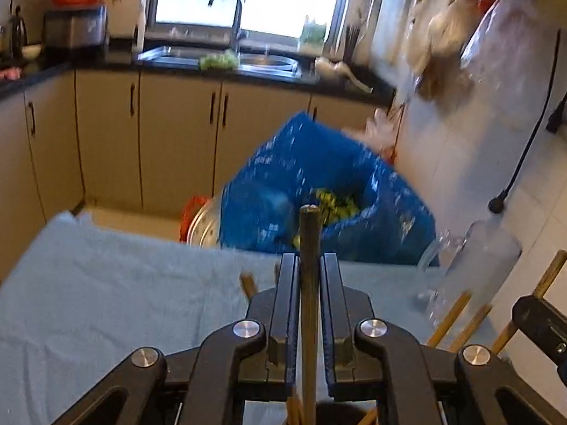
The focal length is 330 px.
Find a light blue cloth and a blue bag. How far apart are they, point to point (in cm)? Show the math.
Light blue cloth: pixel (89, 294), depth ≈ 33.4 cm
Blue bag: pixel (307, 155), depth ≈ 72.7 cm
Difference in the image plane ≈ 33.8 cm
Depth difference = 72.7 − 33.4 = 39.3 cm
Total distance = √(difference in the image plane² + depth difference²) = √(33.8² + 39.3²) = 51.8 cm
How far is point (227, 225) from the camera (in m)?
0.64
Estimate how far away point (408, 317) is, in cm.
42.6
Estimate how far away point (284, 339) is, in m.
0.08
